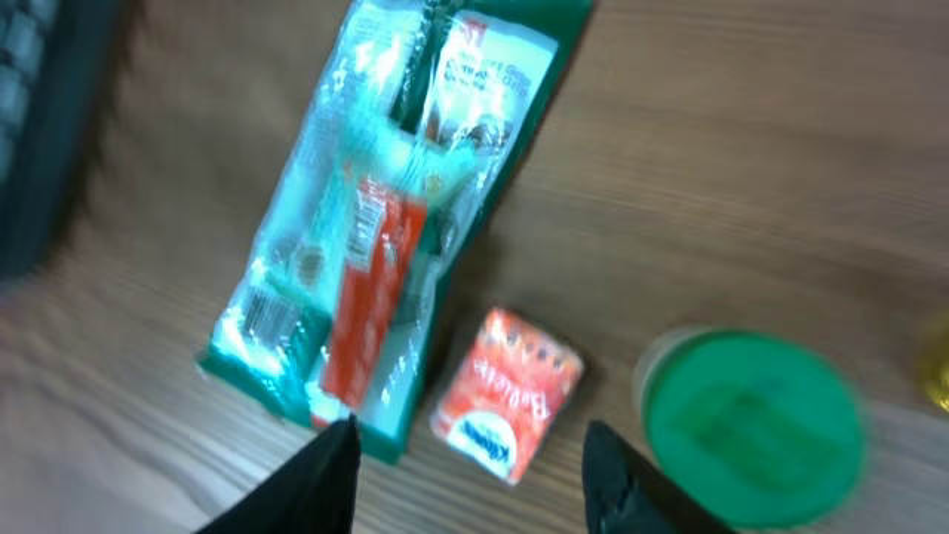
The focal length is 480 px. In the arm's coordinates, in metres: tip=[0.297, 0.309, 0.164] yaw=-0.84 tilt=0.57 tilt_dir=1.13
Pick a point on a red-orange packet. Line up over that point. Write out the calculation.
Red-orange packet: pixel (515, 380)
Where the gripper would land: (541, 364)
Offset right in the image ≈ -0.013 m
Offset up in the image ≈ -0.008 m
Image right, in the arm's axes = (cos(yaw), sin(yaw)) = (cos(-0.84), sin(-0.84)) = (0.667, -0.745)
Image up, in the arm's axes = (-sin(yaw), cos(yaw)) = (0.745, 0.667)
Move = offset right · image right + offset up · image up = -0.013 · (0.667, -0.745) + (-0.008) · (0.745, 0.667) = (-0.015, 0.004) m
New position = tip + move = (0.297, 0.309) + (-0.015, 0.004) = (0.282, 0.313) m
Length of the move = √((-0.015)² + 0.004²) = 0.016 m
Lined up before the move (within 0.02 m)? 0.016 < 0.02, so yes
